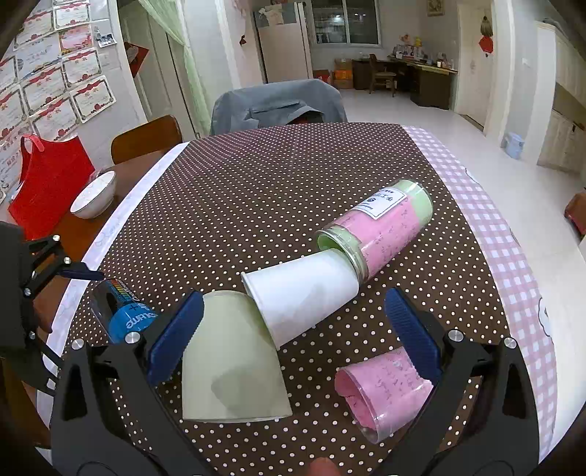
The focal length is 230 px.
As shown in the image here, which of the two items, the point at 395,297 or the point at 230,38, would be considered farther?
the point at 230,38

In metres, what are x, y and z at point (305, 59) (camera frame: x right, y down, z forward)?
(0.204, -2.683, 2.836)

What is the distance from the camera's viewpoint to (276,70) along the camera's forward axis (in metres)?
3.020

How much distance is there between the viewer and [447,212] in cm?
28.1

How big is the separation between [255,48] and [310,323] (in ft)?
11.799

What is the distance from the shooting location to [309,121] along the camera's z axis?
0.734 m

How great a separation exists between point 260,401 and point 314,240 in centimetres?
20.1

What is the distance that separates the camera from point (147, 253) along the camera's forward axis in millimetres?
303

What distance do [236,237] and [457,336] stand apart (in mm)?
281

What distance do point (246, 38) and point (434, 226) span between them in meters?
3.074

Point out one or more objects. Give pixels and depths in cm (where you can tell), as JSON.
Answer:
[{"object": "red bag", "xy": [48, 187]}, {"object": "white cup", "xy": [304, 293], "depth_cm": 17.4}, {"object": "pink checked cloth", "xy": [494, 227]}, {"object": "pale green cup", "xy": [231, 359], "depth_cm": 12.7}, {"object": "dotted brown tablecloth", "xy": [264, 190], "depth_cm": 36.8}, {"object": "pink cup", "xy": [385, 388], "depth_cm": 10.8}]

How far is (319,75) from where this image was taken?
3.736 m

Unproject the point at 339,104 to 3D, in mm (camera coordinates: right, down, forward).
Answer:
(171, -457, 723)

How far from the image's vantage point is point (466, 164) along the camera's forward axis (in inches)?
64.64

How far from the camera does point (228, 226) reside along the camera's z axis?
32.1cm

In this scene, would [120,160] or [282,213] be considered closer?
[282,213]

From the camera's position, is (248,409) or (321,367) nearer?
(248,409)

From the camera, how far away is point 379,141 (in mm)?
454
